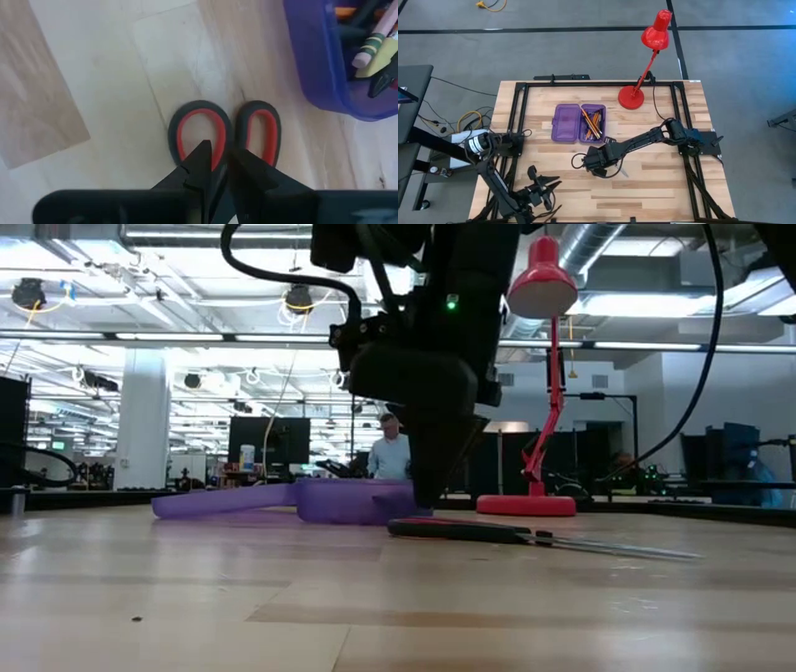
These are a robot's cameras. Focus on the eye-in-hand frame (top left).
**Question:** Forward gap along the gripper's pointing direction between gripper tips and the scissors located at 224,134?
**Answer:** Only counting the approach direction, the scissors located at 224,134 is forward of the fingertip plane by 1.6 cm.

